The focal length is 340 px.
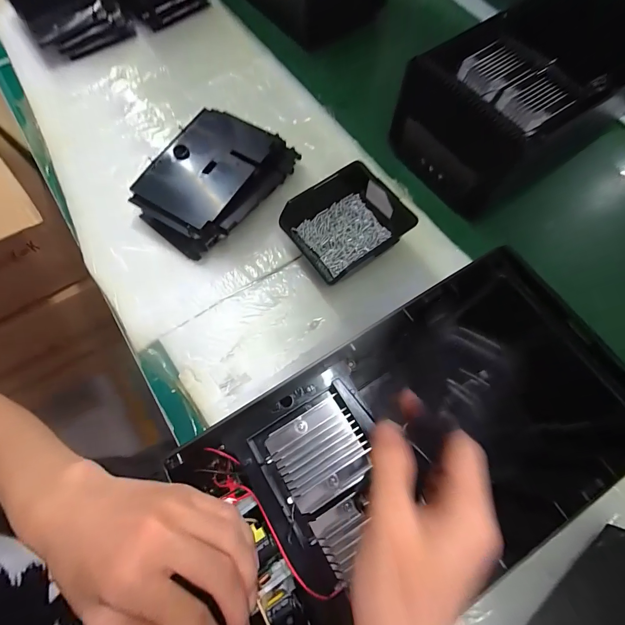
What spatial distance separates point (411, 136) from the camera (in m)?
0.500

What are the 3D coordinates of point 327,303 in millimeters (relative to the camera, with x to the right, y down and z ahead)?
(19, -11, 443)

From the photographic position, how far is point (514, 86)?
442mm

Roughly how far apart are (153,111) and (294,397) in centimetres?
55.7

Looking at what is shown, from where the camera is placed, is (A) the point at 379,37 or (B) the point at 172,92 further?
(A) the point at 379,37

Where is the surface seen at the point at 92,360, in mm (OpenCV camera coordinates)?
(-645, 141, 998)

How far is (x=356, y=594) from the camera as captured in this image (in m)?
0.165

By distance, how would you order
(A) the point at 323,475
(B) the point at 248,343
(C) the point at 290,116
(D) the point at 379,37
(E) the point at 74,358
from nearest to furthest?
(A) the point at 323,475 → (B) the point at 248,343 → (C) the point at 290,116 → (D) the point at 379,37 → (E) the point at 74,358

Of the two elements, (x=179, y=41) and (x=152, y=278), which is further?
(x=179, y=41)

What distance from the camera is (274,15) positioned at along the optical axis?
0.710 m

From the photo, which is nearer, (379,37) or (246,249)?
(246,249)

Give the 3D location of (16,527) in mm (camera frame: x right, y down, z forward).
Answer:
(-187, 136, 214)

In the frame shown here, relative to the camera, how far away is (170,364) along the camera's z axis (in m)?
0.417

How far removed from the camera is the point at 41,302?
776mm

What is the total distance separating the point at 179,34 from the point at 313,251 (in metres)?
0.543

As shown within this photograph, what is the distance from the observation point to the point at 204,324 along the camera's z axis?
435 millimetres

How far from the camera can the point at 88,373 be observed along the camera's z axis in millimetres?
999

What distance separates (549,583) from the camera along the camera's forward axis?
1.086 ft

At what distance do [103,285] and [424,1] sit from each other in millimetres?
945

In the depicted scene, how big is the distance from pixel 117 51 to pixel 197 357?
0.628 metres

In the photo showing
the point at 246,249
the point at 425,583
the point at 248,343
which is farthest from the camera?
the point at 246,249

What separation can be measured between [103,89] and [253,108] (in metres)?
0.248

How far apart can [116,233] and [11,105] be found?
0.375 m
